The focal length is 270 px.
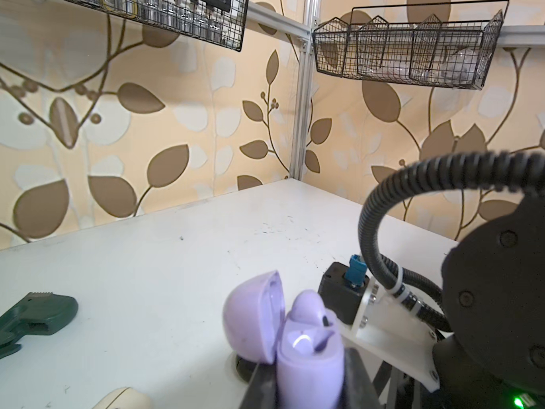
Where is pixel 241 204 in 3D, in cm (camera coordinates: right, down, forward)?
(-7.2, 0.0, 68.8)

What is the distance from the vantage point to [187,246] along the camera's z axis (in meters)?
0.503

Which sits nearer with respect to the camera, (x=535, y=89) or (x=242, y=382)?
(x=242, y=382)

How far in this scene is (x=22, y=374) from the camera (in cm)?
28.9

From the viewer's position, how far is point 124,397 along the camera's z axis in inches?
9.64

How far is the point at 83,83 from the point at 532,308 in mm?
632

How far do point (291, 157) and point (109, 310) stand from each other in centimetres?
69.0

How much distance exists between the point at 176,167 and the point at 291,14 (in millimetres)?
509

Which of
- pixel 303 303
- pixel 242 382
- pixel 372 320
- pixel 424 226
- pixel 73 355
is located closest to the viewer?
pixel 303 303

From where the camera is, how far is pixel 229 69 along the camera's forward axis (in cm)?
68.3

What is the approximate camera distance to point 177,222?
1.919 feet

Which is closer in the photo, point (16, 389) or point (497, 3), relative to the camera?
point (16, 389)

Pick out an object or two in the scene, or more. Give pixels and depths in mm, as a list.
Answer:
- table (160, 263): 456 mm

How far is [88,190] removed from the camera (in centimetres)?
56.0

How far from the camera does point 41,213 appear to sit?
1.716 ft

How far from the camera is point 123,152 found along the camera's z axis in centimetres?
58.1

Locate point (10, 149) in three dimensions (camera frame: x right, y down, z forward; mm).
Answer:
(-395, -77, 476)

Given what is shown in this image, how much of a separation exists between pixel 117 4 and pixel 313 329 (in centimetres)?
44.6
